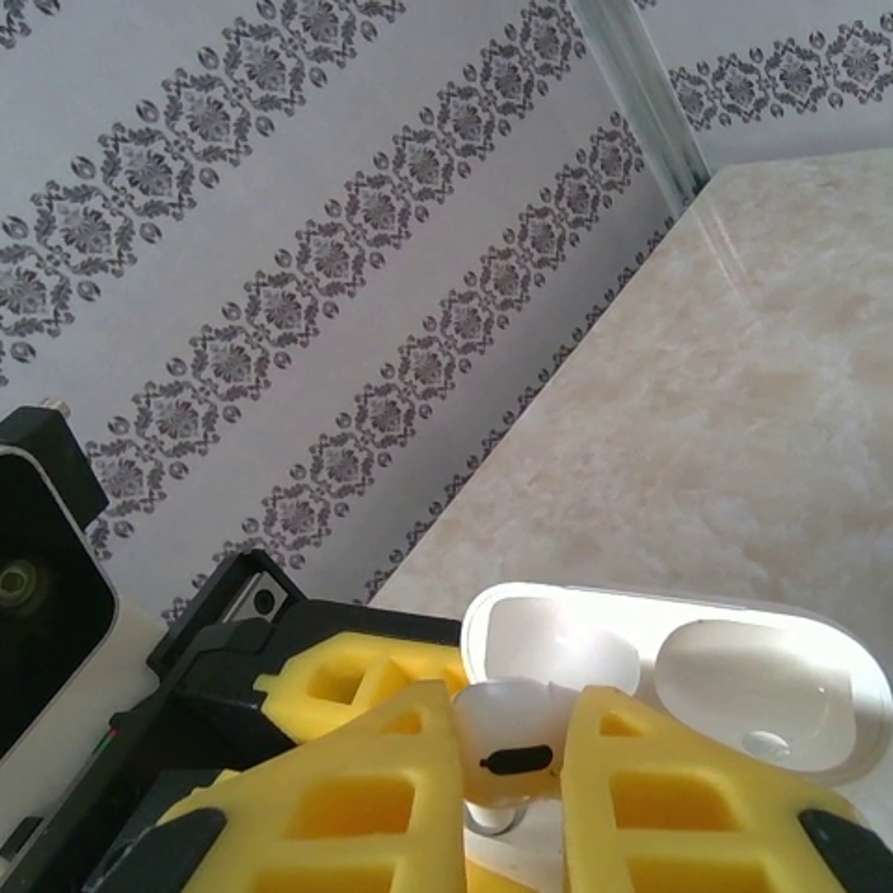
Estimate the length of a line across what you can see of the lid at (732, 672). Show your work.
True size ≈ 5.9 cm
Endpoints: (476, 598), (892, 719)
Size in the image = √((892 − 476)² + (719 − 598)²) = 433 px
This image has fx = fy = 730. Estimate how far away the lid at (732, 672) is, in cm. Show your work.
Distance = focal length × true size / size in the image = 730 × 5.9 / 433 = 9.9 cm
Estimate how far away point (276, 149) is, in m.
0.568
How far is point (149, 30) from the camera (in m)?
0.501
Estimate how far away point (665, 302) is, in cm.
66.4
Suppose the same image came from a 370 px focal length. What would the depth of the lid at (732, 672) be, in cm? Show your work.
Distance = focal length × true size / size in the image = 370 × 5.9 / 433 = 5.0 cm
